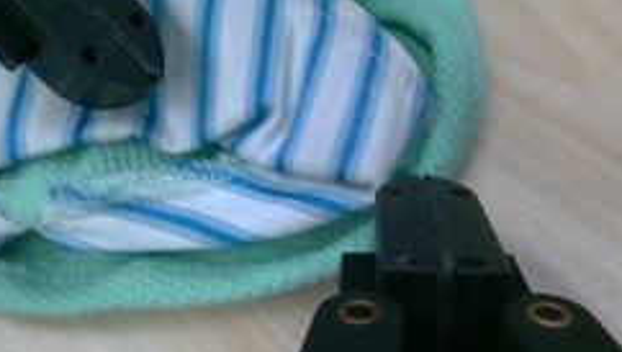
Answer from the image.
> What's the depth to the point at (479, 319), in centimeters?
6.7 cm
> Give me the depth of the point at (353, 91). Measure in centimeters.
12.1 cm
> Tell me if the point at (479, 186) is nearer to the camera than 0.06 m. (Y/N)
N
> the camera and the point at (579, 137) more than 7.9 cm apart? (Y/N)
Y
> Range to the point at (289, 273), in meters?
0.123 m
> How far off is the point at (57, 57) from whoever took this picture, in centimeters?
10.6 cm
